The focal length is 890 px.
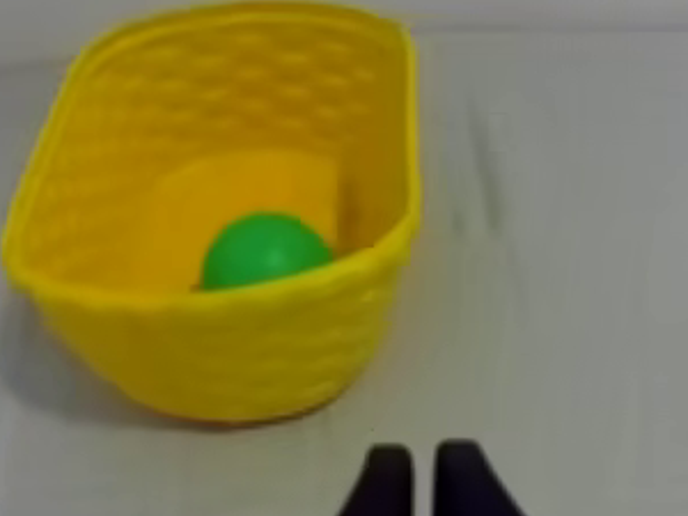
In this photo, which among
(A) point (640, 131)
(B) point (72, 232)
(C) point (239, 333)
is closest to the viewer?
(C) point (239, 333)

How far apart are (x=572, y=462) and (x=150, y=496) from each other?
8.46 inches

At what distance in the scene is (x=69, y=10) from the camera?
669 millimetres

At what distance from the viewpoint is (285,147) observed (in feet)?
1.838

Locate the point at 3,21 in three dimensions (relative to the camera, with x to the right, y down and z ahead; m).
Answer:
(-0.281, -0.196, 0.675)

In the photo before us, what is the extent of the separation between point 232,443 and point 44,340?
141mm

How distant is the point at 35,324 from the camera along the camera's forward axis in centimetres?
51.8

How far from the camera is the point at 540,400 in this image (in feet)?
1.486

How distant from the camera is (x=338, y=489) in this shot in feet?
1.408

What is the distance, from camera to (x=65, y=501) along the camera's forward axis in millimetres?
438

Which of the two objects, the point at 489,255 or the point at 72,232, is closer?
the point at 72,232

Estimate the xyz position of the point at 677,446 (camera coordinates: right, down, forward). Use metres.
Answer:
(0.169, 0.095, 0.422)

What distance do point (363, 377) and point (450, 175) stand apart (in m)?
0.164

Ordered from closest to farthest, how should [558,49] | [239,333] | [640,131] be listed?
[239,333], [640,131], [558,49]

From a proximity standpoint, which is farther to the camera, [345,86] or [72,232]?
[345,86]

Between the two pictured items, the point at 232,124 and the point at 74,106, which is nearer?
the point at 74,106

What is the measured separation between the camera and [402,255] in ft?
1.265

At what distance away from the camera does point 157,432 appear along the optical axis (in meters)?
0.461

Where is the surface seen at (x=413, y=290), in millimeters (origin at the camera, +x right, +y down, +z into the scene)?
(40, 19, 512)

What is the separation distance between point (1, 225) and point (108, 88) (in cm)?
14.8

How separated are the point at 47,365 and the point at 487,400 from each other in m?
0.253

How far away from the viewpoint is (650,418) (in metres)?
0.436

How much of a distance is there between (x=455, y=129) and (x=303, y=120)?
0.113 meters
